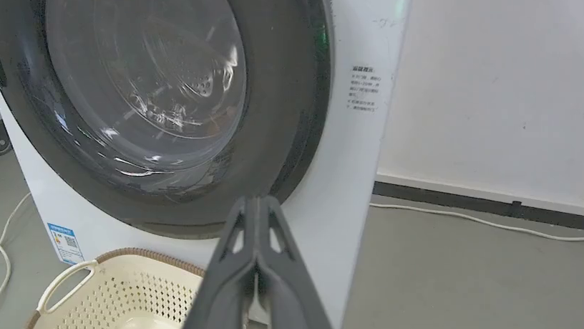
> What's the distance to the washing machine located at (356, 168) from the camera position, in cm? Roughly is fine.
43 cm
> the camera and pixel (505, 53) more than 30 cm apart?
yes
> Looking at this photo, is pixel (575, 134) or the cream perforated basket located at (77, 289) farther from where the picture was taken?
pixel (575, 134)
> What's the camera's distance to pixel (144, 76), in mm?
482 mm
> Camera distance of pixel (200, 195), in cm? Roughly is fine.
47 cm
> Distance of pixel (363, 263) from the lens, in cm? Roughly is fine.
82 cm
